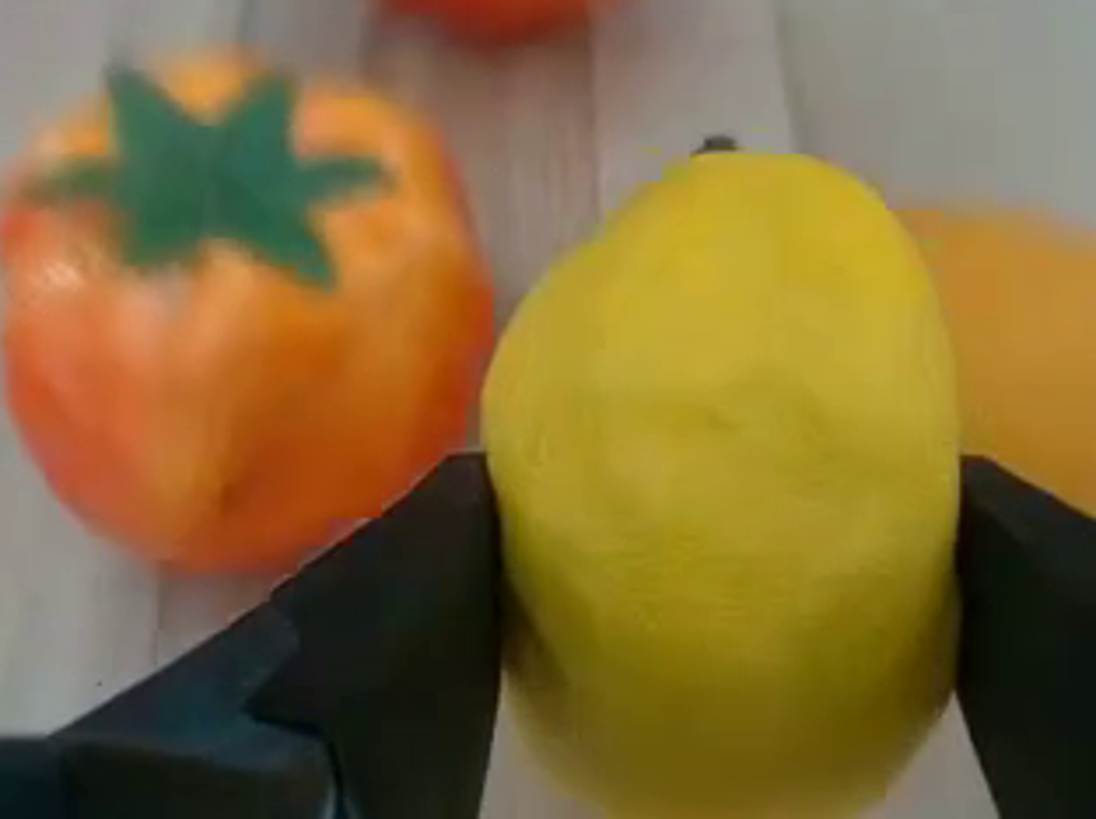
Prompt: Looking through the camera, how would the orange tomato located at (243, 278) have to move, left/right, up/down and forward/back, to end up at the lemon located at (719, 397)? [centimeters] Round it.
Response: Right: 6 cm / down: 1 cm / back: 6 cm.

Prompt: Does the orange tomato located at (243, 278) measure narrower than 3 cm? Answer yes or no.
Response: No.

